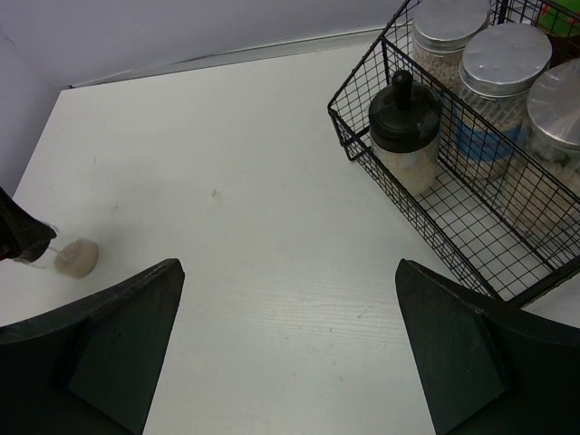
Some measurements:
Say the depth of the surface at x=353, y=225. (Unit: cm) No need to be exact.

about 44 cm

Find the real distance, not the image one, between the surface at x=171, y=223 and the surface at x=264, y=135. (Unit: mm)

about 194 mm

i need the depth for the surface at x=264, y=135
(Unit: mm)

about 547 mm

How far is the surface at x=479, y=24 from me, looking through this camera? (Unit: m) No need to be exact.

about 0.27 m

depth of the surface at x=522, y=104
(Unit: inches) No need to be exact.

about 10 in

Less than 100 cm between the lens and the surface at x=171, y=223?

yes

